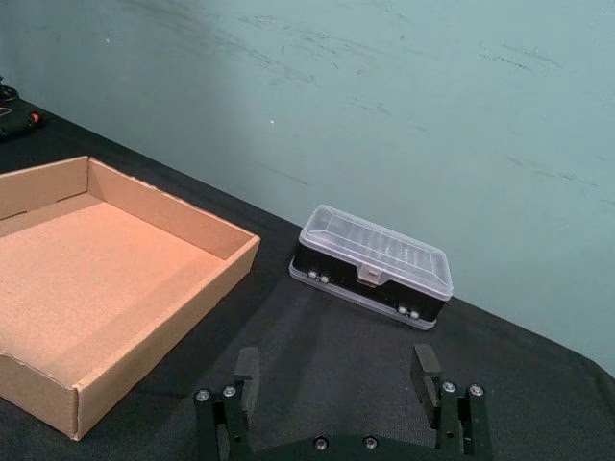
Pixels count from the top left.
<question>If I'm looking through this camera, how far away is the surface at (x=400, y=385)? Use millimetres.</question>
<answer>approx. 306 mm</answer>
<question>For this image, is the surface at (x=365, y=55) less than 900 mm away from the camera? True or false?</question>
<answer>true</answer>
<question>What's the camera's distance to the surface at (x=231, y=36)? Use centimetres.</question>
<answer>approx. 69.5 cm</answer>
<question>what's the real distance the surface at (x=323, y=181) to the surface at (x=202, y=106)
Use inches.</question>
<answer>approx. 11.5 in</answer>
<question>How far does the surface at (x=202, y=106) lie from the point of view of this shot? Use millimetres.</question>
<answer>approx. 767 mm</answer>
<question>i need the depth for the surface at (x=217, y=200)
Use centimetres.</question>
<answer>approx. 46.7 cm</answer>
